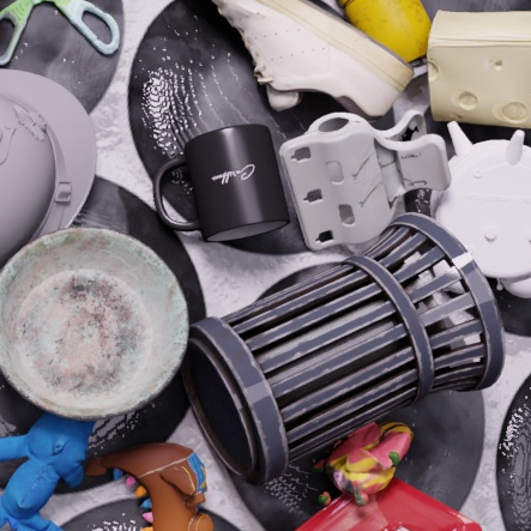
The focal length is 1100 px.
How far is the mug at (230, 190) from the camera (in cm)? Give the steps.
Edges: (152, 184), (283, 184)
Actual size ≈ 11.5 cm
Size in the image = 283 - 152 = 131 px
Distance from the camera = focal length * actual size / size in the image = 1100 * 11.5 / 131 = 96.6 cm
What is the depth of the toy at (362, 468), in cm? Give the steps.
Edges: (335, 487), (409, 427)
Actual size ≈ 8.2 cm
Size in the image = sqrt((409 - 335)^2 + (487 - 427)^2) = 95 px
Distance from the camera = focal length * actual size / size in the image = 1100 * 8.2 / 95 = 94.9 cm
